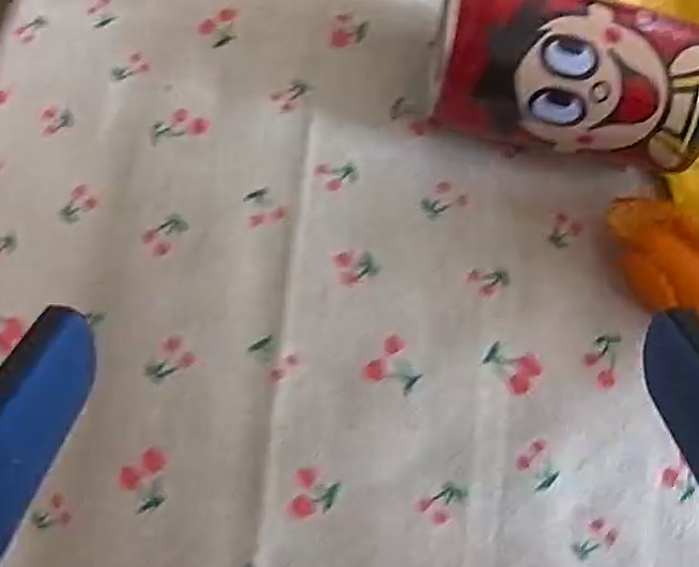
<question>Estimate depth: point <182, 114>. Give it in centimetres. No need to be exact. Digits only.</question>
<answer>21</answer>
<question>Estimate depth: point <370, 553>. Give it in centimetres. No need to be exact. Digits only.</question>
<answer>17</answer>
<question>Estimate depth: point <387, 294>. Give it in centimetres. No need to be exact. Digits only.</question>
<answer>19</answer>
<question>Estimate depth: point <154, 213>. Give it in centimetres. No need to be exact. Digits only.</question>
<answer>20</answer>
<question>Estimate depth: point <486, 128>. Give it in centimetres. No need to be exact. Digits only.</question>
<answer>19</answer>
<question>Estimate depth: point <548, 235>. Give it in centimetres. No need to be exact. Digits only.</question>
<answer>20</answer>
